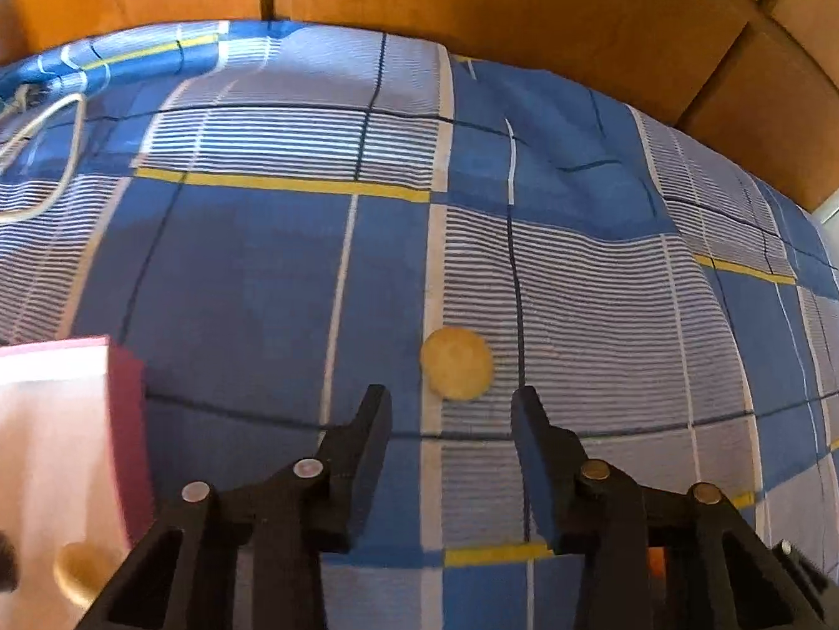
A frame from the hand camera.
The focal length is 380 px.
Before the grasp: does the pale yellow round fruit seen at column 456, row 362 fit within a 6.3 centimetres grip aperture? (Y/N)
Y

Could you estimate how far the pale yellow round fruit seen at column 456, row 362 is from the camera?
13.3 centimetres

